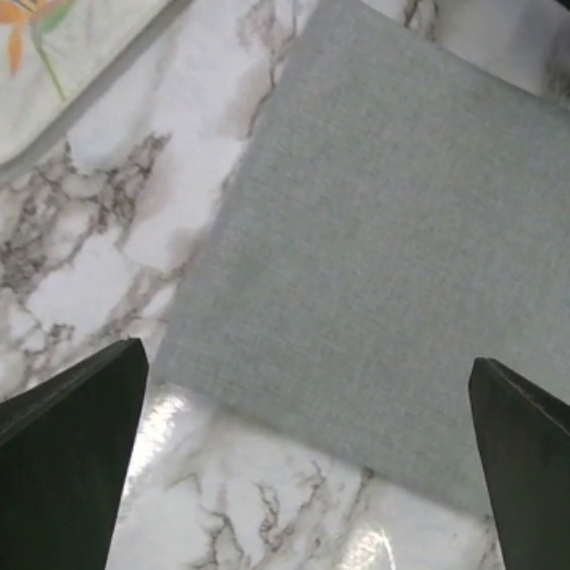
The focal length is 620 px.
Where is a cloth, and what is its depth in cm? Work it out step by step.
Pixel: (424, 219)
Edges: (336, 454), (510, 87)
Size in pixels = √((510 - 336)² + (454 - 87)²) = 406 px
Actual size ≈ 25.4 cm
Depth = focal length · actual size / size in pixels = 620 · 25.4 / 406 = 38.8 cm
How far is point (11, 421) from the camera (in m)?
0.101
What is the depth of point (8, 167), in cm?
34.5
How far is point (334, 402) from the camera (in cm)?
34.5
